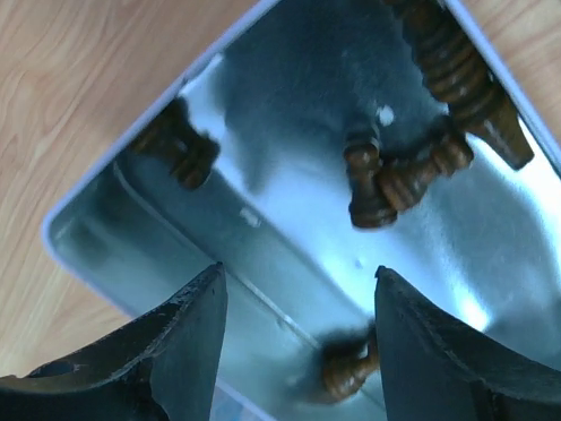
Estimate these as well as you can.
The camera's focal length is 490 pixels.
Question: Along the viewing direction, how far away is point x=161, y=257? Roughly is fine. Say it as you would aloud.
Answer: Seventeen centimetres.

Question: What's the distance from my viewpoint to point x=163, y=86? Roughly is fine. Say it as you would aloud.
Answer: Sixteen centimetres.

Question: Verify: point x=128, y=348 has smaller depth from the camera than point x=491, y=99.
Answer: Yes.

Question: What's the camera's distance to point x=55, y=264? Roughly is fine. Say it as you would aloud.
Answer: Twenty centimetres.

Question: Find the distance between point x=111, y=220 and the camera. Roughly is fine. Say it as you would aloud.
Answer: Sixteen centimetres.

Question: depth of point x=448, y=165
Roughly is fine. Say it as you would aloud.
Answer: Fourteen centimetres.

